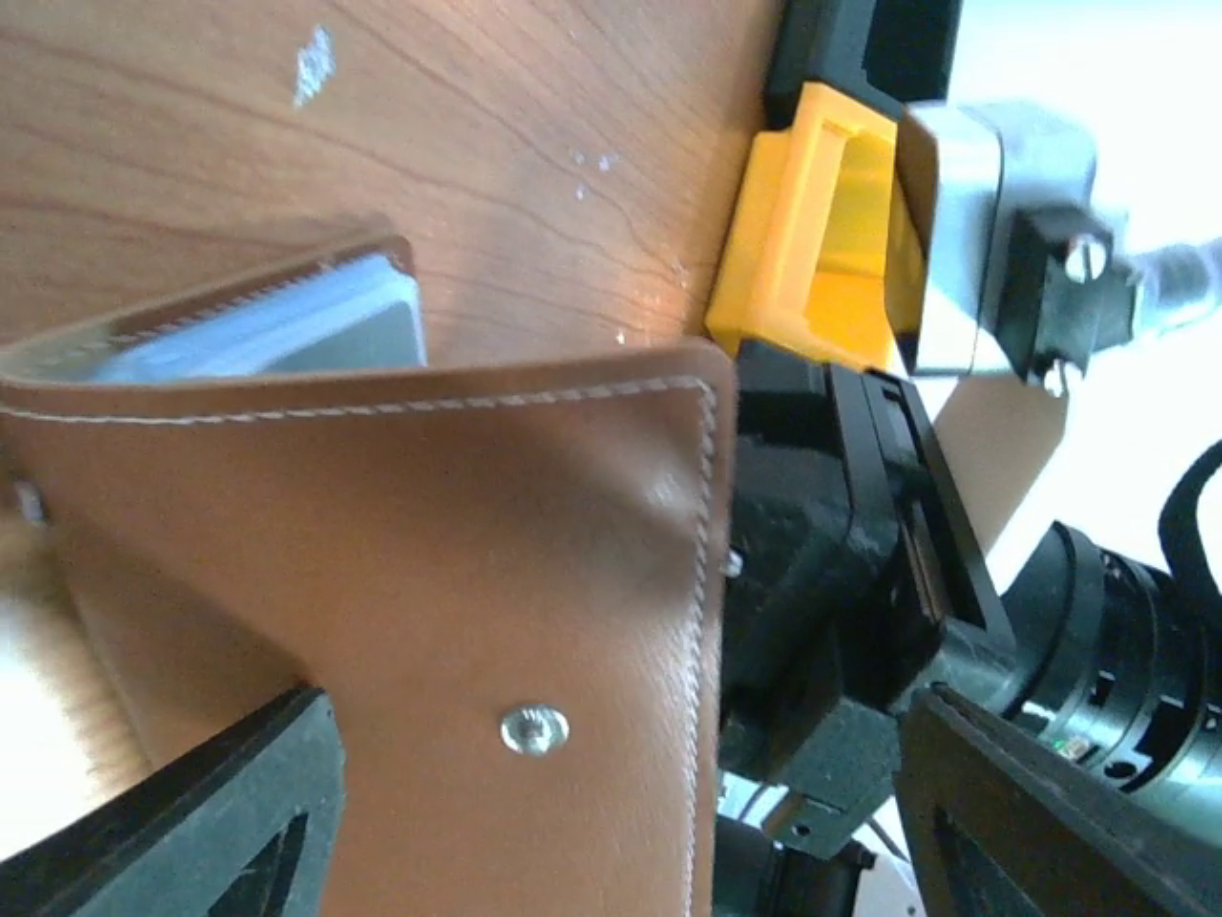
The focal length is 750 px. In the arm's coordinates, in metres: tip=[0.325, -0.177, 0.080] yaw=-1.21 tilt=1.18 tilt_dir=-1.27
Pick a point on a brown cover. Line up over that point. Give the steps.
Brown cover: at (447, 545)
Where the gripper would land: (587, 725)
Offset right in the picture ≈ -0.006 m
Offset up in the picture ≈ 0.028 m
Picture right, in the arm's axes = (cos(yaw), sin(yaw)) = (cos(-1.21), sin(-1.21)) = (0.353, -0.936)
Picture up, in the arm's axes = (-sin(yaw), cos(yaw)) = (0.936, 0.353)
Move = offset right * picture right + offset up * picture up = -0.006 * (0.353, -0.936) + 0.028 * (0.936, 0.353) = (0.024, 0.015) m
Goal = tip + move = (0.325, -0.177) + (0.024, 0.015) = (0.349, -0.162) m
Distance to move = sqrt(0.024^2 + 0.015^2) = 0.028 m
Already lined up (within 0.02 m)? 0.028 >= 0.02, so no
